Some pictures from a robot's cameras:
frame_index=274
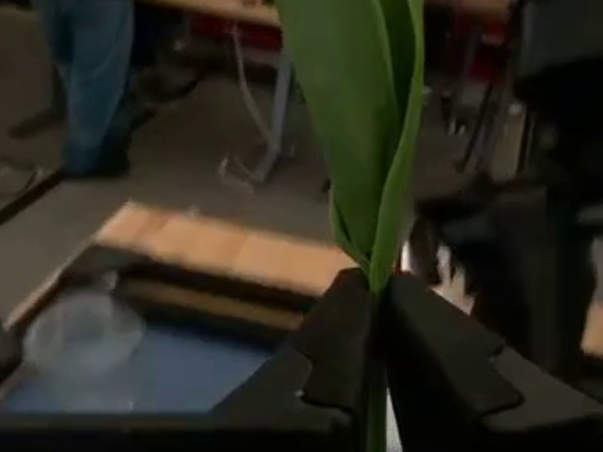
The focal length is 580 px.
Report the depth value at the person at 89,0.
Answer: 2.0 metres or so.
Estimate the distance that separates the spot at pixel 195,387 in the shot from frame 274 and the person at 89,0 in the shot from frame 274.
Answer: I get 1.9 metres.
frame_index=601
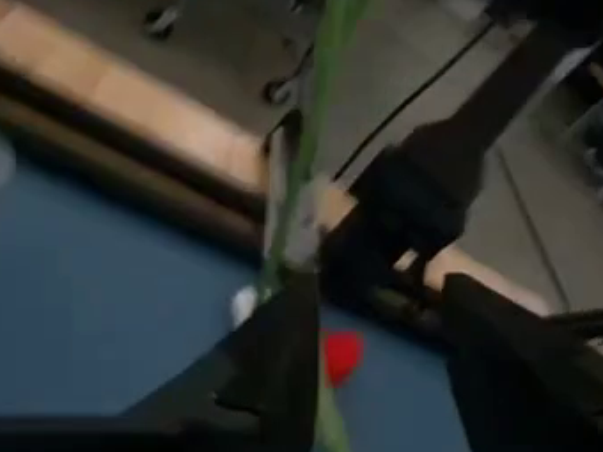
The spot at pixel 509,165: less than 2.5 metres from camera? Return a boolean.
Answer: False
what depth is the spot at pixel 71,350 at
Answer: Depth: 0.3 metres.
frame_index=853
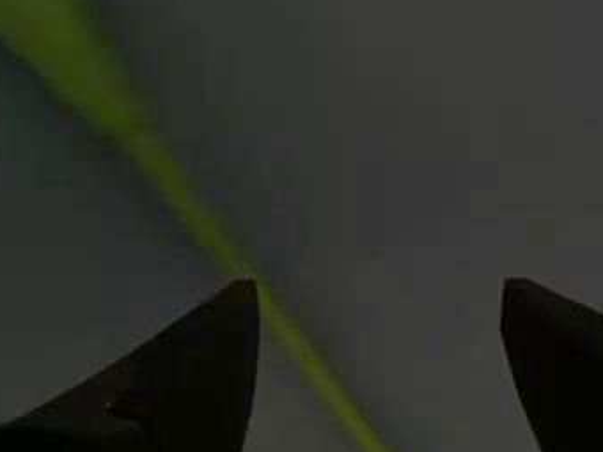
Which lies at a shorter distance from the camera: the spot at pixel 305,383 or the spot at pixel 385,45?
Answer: The spot at pixel 385,45.
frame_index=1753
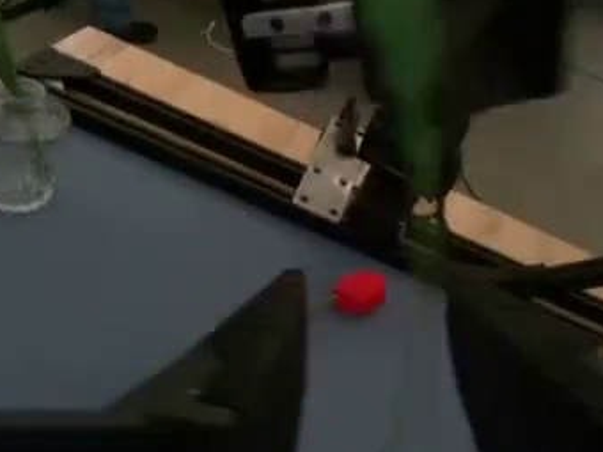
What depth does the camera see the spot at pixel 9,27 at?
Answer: Around 2.2 metres.
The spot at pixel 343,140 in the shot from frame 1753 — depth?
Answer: Close to 0.7 metres.
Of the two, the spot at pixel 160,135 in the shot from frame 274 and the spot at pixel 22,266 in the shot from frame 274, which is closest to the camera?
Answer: The spot at pixel 22,266 in the shot from frame 274 is closer to the camera.
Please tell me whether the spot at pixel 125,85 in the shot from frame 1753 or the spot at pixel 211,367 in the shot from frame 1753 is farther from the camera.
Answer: I'd go with the spot at pixel 125,85 in the shot from frame 1753.
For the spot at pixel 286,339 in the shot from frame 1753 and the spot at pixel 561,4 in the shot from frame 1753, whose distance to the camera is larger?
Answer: It would be the spot at pixel 561,4 in the shot from frame 1753.
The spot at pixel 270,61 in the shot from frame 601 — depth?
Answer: 2.8 metres, roughly.
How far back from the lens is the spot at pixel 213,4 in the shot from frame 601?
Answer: It's 2.8 metres away.
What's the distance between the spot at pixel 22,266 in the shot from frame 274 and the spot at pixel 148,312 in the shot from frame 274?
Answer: Roughly 1.6 metres in a straight line.
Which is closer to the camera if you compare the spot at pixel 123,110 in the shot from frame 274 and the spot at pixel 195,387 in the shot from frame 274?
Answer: The nearer one is the spot at pixel 195,387 in the shot from frame 274.
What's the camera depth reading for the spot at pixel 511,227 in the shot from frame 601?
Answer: That's 3.3 metres.
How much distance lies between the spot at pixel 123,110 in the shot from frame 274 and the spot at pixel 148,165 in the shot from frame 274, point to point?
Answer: About 0.3 metres.
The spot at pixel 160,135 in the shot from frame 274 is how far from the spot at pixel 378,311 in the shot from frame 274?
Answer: I'd say 3.0 metres.
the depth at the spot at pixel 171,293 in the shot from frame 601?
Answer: 0.4 metres or so.
